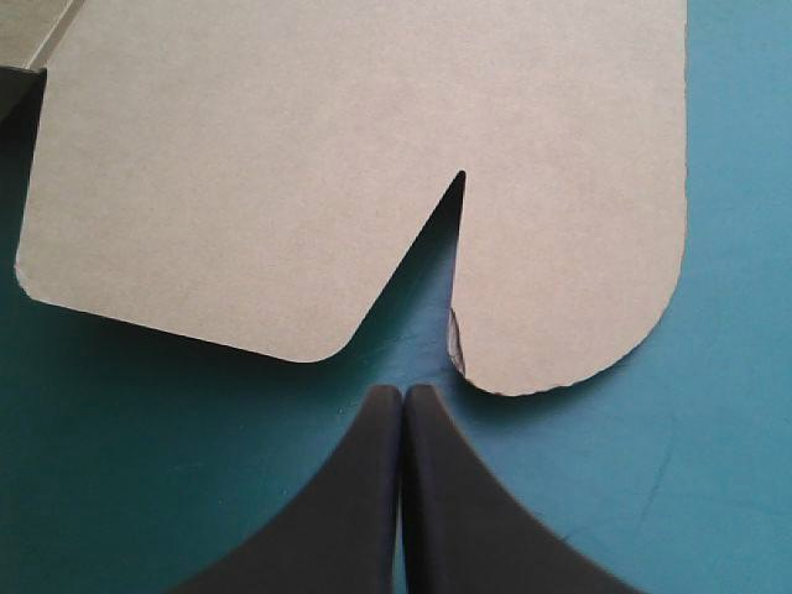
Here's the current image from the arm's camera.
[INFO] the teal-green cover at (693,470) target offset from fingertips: right 4.2 inches; down 2.9 inches; forward 3.1 inches
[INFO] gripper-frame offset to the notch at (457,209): right 1.0 inches; up 0.0 inches; forward 6.5 inches
